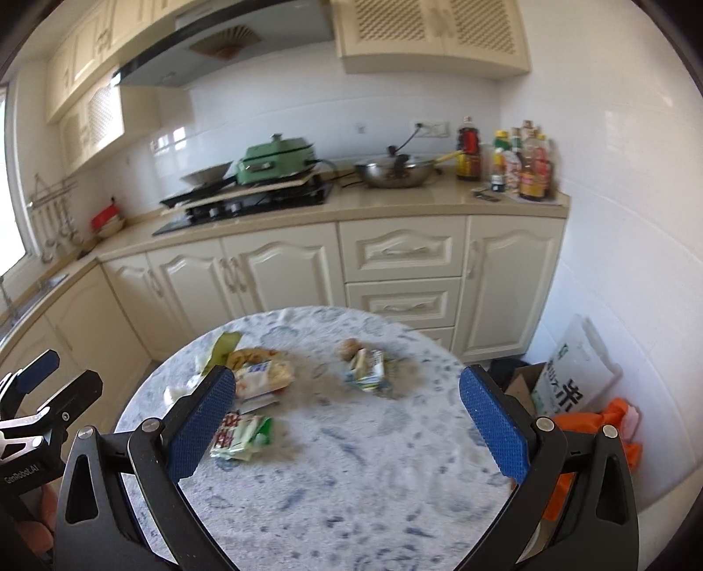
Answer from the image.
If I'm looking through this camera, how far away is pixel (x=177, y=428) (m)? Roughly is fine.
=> Its depth is about 0.06 m.
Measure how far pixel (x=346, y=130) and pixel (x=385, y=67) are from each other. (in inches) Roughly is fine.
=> ~14 in
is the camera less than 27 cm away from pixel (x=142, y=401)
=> No
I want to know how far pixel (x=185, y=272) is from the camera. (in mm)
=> I'd estimate 935 mm.
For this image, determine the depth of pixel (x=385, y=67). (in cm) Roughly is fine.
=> I'd say 88 cm.
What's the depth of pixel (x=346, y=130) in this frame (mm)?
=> 1125 mm or so.
